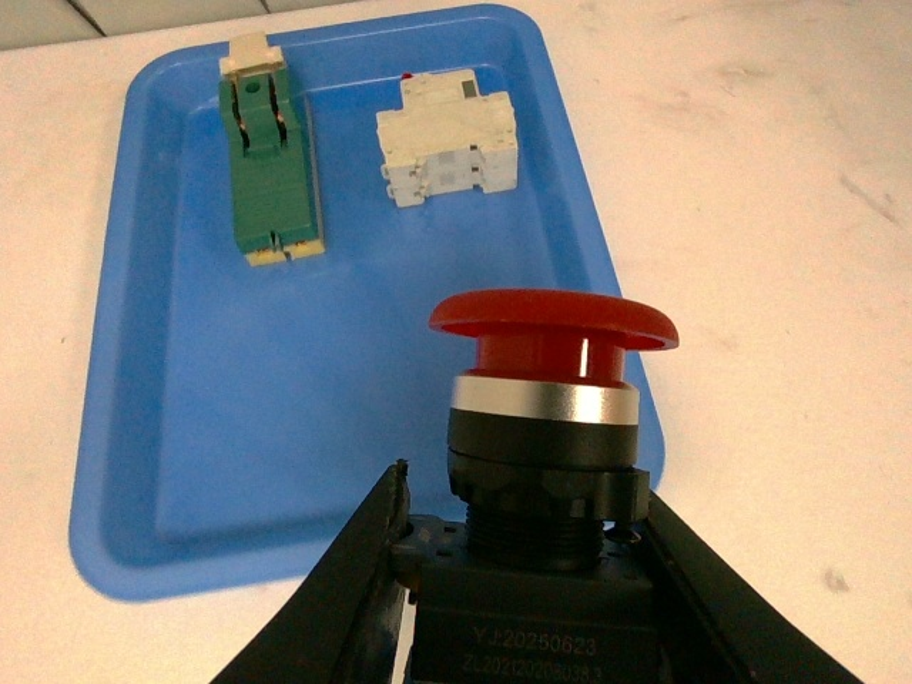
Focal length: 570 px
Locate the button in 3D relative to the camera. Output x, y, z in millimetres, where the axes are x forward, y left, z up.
[79, -13, 4]
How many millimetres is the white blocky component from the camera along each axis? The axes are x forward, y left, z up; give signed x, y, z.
[307, 5, 111]
